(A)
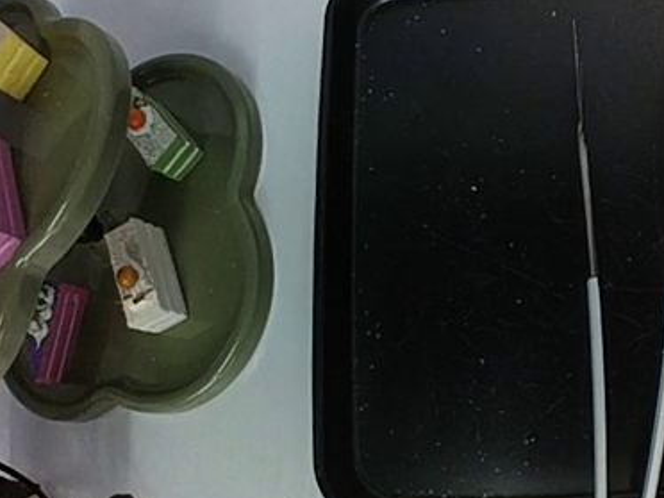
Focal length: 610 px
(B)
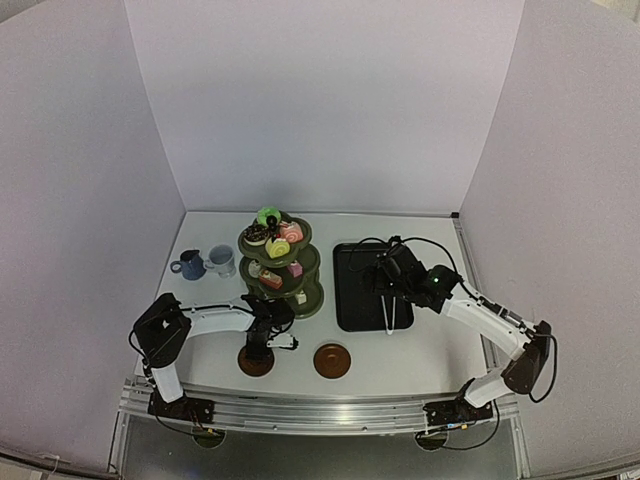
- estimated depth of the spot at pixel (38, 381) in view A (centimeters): 39
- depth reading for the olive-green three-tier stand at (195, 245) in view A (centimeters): 39
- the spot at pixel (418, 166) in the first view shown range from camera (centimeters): 35
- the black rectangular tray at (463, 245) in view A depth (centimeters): 33
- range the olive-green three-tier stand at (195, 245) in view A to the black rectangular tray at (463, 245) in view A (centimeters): 17
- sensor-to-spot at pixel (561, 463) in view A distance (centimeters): 29
